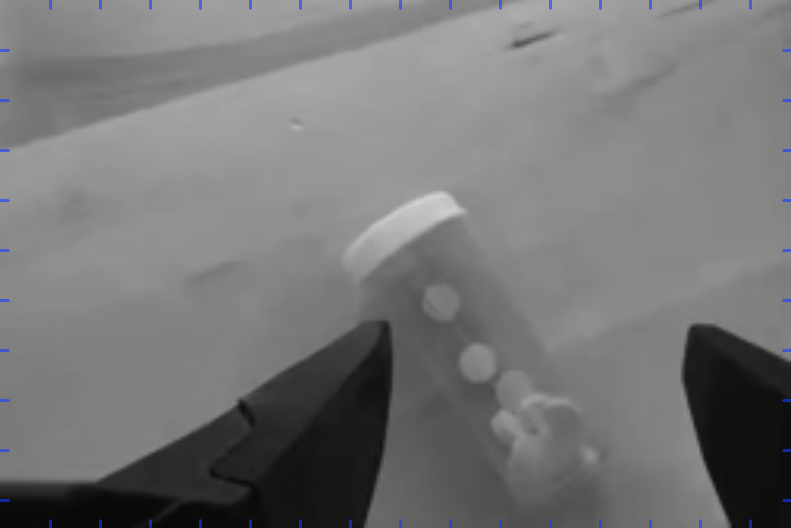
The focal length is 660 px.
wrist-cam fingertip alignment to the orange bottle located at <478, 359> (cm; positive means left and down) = 1.3, 1.0
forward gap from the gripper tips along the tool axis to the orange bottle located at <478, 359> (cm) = 1.6
